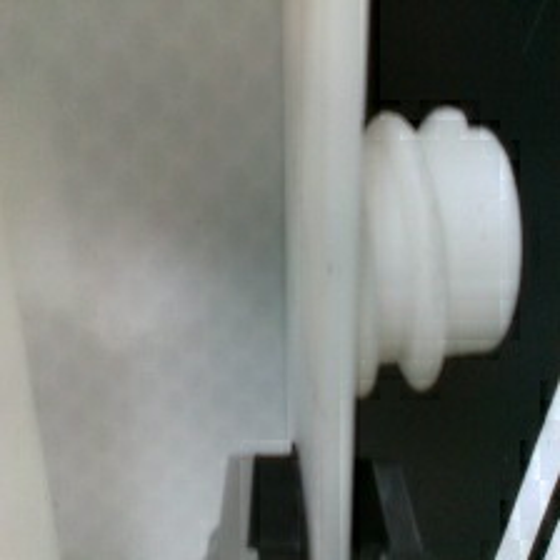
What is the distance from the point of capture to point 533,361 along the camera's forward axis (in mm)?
112

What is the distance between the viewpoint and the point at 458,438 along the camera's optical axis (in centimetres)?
11.4

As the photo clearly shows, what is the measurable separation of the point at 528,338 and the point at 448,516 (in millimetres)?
37

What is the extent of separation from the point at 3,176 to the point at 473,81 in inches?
4.34

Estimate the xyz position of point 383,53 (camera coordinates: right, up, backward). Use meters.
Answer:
(0.022, 0.028, -0.088)

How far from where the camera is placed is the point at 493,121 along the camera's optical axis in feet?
0.311

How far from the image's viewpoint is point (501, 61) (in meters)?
0.092

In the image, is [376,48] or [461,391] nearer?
[376,48]

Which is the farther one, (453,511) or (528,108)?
(453,511)

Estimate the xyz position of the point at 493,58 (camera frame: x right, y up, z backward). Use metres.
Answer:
(0.048, 0.028, -0.092)

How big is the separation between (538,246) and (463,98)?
0.033 metres

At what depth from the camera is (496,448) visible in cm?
11.7

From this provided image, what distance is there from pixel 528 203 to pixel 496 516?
5.7cm

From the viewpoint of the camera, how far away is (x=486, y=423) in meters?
0.114

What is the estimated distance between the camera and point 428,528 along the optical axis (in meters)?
0.120

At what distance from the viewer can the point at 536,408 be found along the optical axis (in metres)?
0.116

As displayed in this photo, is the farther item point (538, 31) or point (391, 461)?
point (391, 461)

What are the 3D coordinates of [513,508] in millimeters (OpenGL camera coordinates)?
(71, -41, -123)

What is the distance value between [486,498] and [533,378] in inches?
0.98

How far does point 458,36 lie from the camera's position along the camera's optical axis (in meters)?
0.090

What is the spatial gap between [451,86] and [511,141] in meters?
0.018
